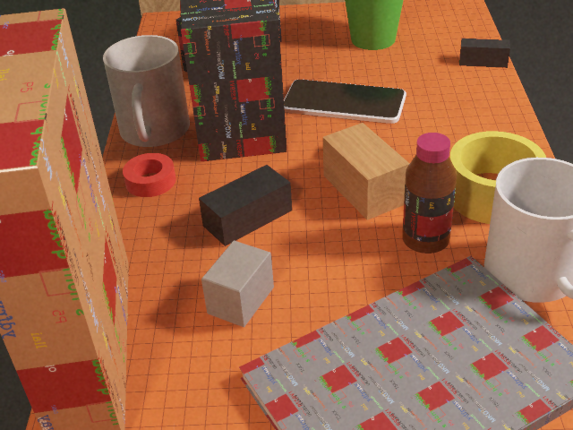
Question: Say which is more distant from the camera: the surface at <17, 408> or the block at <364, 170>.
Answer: the surface at <17, 408>

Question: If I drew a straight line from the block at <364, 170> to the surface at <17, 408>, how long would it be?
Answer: 113.1 cm

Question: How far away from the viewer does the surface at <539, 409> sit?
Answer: 61.9 cm

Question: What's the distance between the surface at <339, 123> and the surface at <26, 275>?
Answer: 52.9 cm

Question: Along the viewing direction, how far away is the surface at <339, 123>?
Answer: 96.2 cm

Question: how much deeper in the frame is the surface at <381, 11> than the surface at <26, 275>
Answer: 53.8 cm

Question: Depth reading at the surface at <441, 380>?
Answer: 64.5 cm

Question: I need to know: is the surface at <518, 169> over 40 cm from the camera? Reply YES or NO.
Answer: YES

